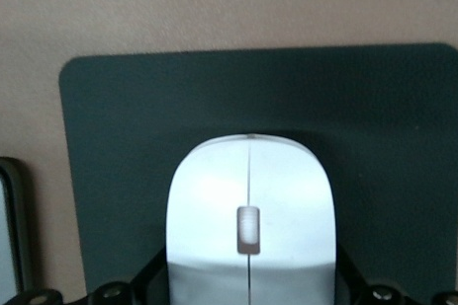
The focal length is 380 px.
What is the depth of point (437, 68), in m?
0.15
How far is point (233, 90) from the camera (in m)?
0.15
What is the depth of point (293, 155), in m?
0.13
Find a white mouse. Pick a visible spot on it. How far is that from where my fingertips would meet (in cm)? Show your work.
Where the fingertips would meet: at (255, 267), depth ≈ 16.4 cm
White mouse: at (250, 217), depth ≈ 12.7 cm
Ahead = object depth - fingertip depth = 12.7 - 16.4 = -3.7 cm
Right of the fingertips ≈ 0.1 cm
Down from the fingertips ≈ -3.1 cm
Total distance = √(ahead² + right² + down²) = √((-3.7)² + 0.1² + (-3.1)²) = 4.8 cm
